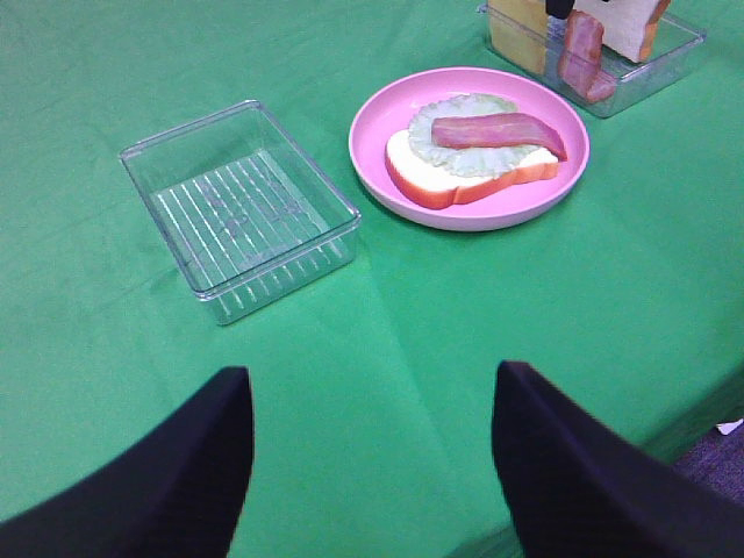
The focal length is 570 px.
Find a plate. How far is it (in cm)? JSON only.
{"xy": [388, 111], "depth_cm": 56.5}
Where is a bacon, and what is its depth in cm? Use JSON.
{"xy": [505, 128], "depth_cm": 51.8}
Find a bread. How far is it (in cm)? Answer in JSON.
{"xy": [427, 185], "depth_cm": 48.7}
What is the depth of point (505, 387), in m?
0.11
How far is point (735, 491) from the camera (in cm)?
93.6
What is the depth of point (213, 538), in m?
0.09
